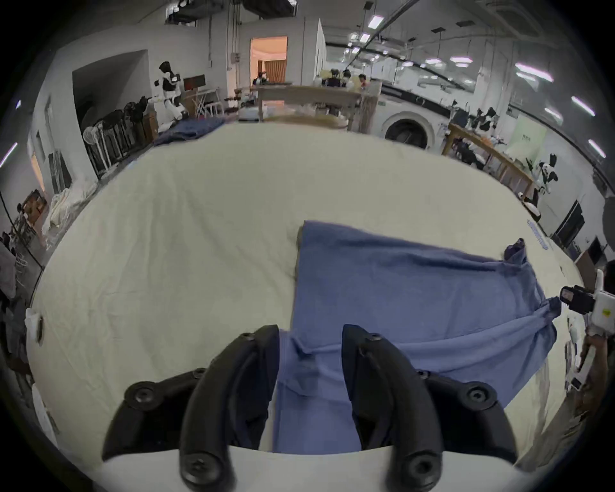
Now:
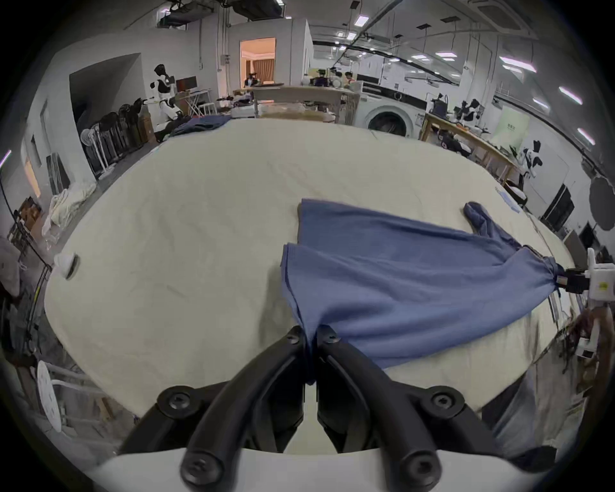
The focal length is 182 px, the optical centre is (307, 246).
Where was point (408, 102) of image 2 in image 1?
[430, 108]
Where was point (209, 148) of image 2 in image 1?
[178, 170]
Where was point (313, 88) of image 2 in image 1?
[324, 88]
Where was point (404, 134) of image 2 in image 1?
[424, 145]
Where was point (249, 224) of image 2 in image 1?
[195, 351]
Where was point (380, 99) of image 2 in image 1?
[400, 103]
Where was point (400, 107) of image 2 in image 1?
[421, 114]
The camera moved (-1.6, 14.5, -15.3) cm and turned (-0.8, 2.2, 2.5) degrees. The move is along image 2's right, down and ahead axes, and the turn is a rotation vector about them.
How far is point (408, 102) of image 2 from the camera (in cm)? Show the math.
Same point in image 1: (430, 108)
Lens distortion: too large to triangulate
Estimated depth ≈ 101.3 cm
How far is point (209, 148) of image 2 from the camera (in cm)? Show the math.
Same point in image 1: (178, 170)
Lens distortion: too large to triangulate
Estimated depth ≈ 49.2 cm
